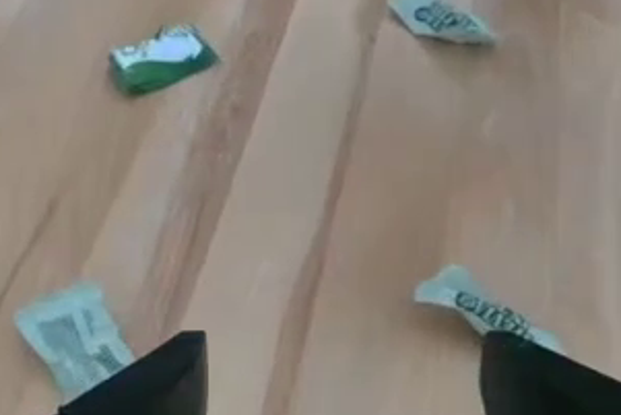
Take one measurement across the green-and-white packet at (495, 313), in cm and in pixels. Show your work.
Actual size ≈ 5.6 cm
Opposite edges: (430, 279), (561, 349)
Size in the image = √((561 − 430)² + (349 − 279)²) = 149 px
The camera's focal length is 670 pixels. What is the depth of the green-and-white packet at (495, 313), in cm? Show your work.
Depth = focal length × actual size / size in the image = 670 × 5.6 / 149 = 25.2 cm
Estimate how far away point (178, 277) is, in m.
0.269
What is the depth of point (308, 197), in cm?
29.2
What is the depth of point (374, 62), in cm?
33.6
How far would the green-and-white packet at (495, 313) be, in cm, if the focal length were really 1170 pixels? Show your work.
Depth = focal length × actual size / size in the image = 1170 × 5.6 / 149 = 44.0 cm
